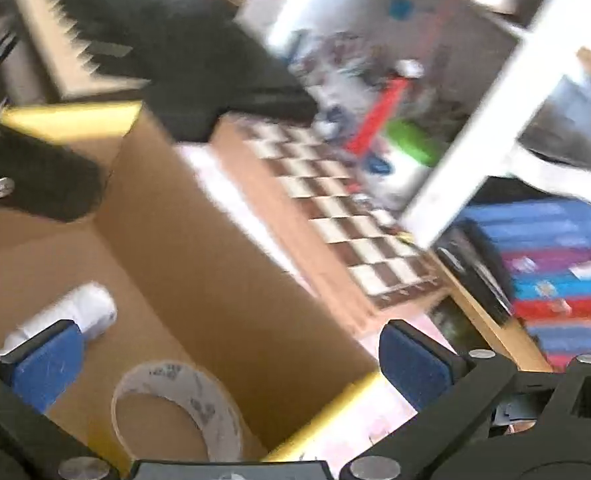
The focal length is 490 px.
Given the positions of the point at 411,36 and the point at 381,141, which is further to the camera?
the point at 411,36

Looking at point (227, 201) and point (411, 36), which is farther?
point (411, 36)

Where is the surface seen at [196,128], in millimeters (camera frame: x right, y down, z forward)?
(-113, -129, 554)

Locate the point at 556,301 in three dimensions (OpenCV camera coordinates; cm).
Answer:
(30.9, 7.6, 52.5)

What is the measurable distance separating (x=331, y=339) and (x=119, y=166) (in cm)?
19.8

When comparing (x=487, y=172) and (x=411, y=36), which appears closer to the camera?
(x=487, y=172)

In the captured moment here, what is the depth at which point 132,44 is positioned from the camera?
61.5 centimetres

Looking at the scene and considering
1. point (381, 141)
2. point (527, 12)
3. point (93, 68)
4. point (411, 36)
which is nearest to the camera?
point (527, 12)

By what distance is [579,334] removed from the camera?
50.6cm

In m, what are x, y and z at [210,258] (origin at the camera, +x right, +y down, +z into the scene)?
(-0.053, 0.012, 0.304)

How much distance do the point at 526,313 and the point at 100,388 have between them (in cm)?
47.9

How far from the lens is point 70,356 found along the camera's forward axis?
116 millimetres

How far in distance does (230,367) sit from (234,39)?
558 millimetres

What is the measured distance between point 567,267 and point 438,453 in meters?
0.542

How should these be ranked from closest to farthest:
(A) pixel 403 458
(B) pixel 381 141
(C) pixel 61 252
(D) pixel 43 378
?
(A) pixel 403 458, (D) pixel 43 378, (C) pixel 61 252, (B) pixel 381 141

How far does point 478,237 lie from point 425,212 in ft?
0.263

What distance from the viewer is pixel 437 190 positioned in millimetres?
536

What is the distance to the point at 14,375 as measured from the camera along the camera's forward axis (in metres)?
0.087

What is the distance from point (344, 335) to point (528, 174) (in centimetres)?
35.4

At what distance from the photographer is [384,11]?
33.89 inches

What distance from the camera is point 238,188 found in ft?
1.741

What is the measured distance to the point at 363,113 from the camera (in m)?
0.769

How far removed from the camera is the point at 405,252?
0.524m
